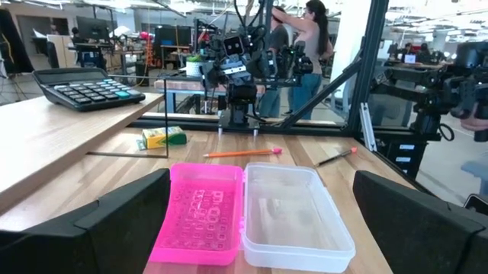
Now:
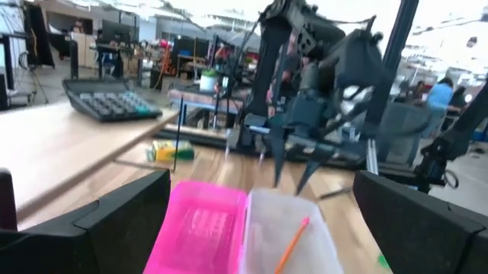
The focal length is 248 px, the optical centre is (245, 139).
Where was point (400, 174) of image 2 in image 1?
[396, 133]
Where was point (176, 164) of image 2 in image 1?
[168, 149]
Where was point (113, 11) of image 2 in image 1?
[87, 7]
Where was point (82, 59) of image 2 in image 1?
[63, 62]
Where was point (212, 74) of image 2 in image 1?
[197, 59]
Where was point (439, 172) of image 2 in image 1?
[434, 127]
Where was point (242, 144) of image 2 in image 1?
[235, 123]
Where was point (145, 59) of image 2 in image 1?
[127, 54]
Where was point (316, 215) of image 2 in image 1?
[316, 182]
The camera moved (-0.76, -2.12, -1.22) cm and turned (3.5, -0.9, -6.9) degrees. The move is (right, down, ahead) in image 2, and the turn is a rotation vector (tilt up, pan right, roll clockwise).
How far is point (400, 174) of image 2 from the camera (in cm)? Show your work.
Match in image 1: (396, 133)
Lens distortion: small
Corrected for the turn = (396, 133) rotated by (-3.5, 0.9, 6.9) degrees = (400, 167)
Shift in y = 167 − 174 = -7 px, too small to triangulate
Estimated depth ≈ 71.3 cm
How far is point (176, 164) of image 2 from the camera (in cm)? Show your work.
Match in image 1: (168, 149)
Lens distortion: small
Corrected for the turn = (168, 149) rotated by (-3.5, 0.9, 6.9) degrees = (170, 155)
Shift in y = 155 − 164 = -9 px, too small to triangulate
Estimated depth ≈ 58.8 cm
